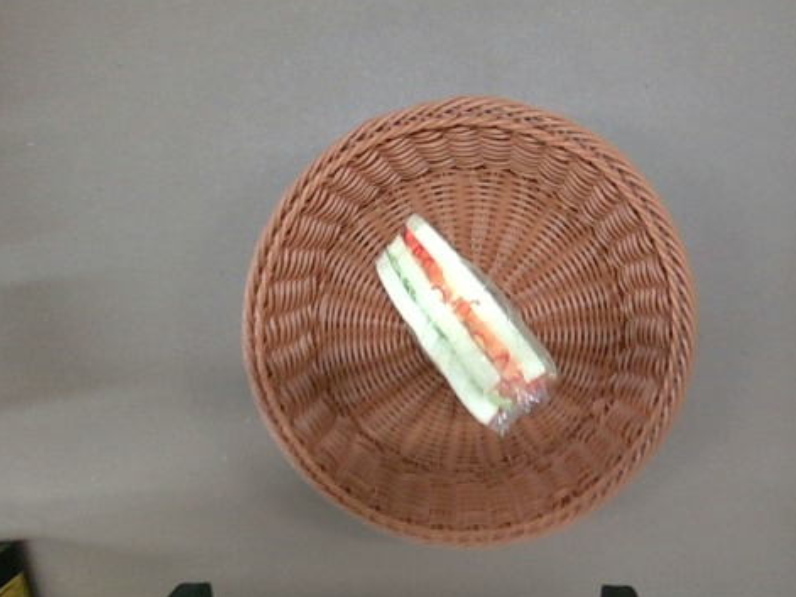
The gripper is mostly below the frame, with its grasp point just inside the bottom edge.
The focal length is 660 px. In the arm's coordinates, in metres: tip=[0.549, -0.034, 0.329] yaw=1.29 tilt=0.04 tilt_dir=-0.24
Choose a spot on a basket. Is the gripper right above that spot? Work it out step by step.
Basket: pixel (533, 197)
Going straight down, the gripper lands at: (440, 369)
Error right in the picture ≈ 0.064 m
Error up in the picture ≈ 0.118 m
Picture right, in the arm's axes = (cos(yaw), sin(yaw)) = (cos(1.29), sin(1.29)) = (0.277, 0.961)
Picture up, in the arm's axes = (-sin(yaw), cos(yaw)) = (-0.961, 0.277)
Move = error right × picture right + error up × picture up = 0.064 × (0.277, 0.961) + 0.118 × (-0.961, 0.277) = (-0.096, 0.094) m
Goal = tip + move = (0.549, -0.034) + (-0.096, 0.094) = (0.453, 0.060) m
Distance to move = √((-0.096)² + 0.094²) = 0.134 m
Lined up (within 0.02 m)? 0.134 ≥ 0.02, so no
